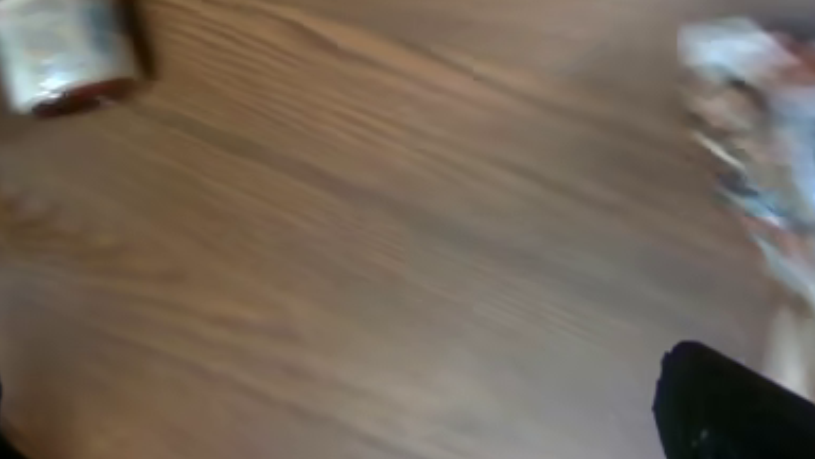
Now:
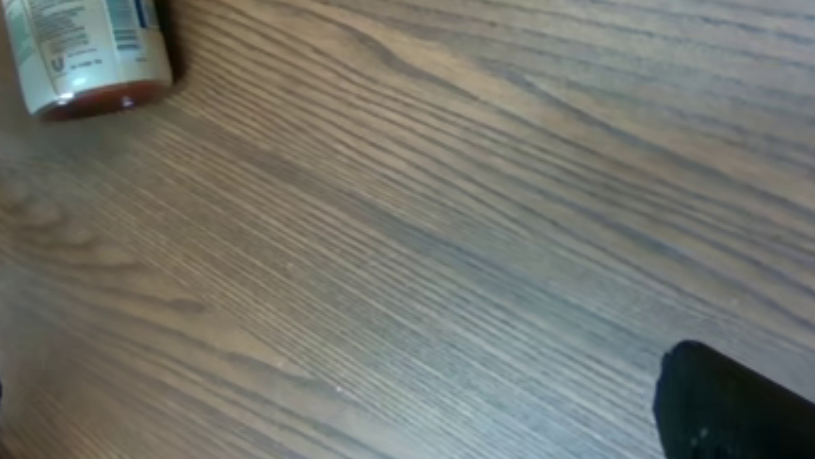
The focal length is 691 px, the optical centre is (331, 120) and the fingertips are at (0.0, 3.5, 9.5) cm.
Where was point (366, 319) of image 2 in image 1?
[332, 275]
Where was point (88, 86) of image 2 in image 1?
[68, 87]
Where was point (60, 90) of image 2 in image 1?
[44, 92]
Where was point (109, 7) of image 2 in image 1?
[82, 17]
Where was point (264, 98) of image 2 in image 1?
[223, 88]
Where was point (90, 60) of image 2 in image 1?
[68, 64]
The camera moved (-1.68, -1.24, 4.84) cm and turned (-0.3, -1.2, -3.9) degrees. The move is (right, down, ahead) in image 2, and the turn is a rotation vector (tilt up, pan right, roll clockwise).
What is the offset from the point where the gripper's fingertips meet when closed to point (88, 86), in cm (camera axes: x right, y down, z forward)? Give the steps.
Same point in image 1: (68, 87)
Lens distortion: small
Without the rotation = (68, 87) rotated by (0.3, 1.2, 3.9) degrees = (87, 66)
Disparity in y = 66 - 86 = -20 px
Pixels from centre = 66 - 120 = -54 px
Depth = (focal length × move down - pixels from centre × move ahead) / disparity = (691 × (-1.24) - (-54) × 4.84) / (-20) = (-856.84 - (-261.36)) / (-20) = -595.48 / (-20) = 29.8 cm
Right of the camera = (x - centre x) × depth / focal length = (88 - 331) × 29.8 / 691 = -10.5 cm
Down from the camera = (y - centre y) × depth / focal length = (86 - 120) × 29.8 / 691 = -1.5 cm
Offset = (right, down, depth) - fingertips = (-10.5, -1.5, 29.8) - (0.0, 3.5, 9.5) = (-10.5, -5.0, 20.3) cm
If I closed now, would that point be between the fingertips? no
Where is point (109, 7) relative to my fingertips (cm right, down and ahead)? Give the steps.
Same point in image 1: (82, 17)
Lens distortion: small
Without the rotation = (82, 17) rotated by (0.3, 1.2, 3.9) degrees = (106, -2)
Disparity in y = -2 - 7 = -9 px, too small to triangulate
Depth by eye ≈ 29.8 cm
Right of the camera = (x - centre x) × depth / focal length = (109 - 331) × 29.8 / 691 = -9.6 cm
Down from the camera = (y - centre y) × depth / focal length = (7 - 120) × 29.8 / 691 = -4.9 cm
Offset = (right, down, depth) - fingertips = (-9.6, -4.9, 29.8) - (0.0, 3.5, 9.5) = (-9.6, -8.4, 20.3) cm
If I closed now, would that point be between the fingertips? no
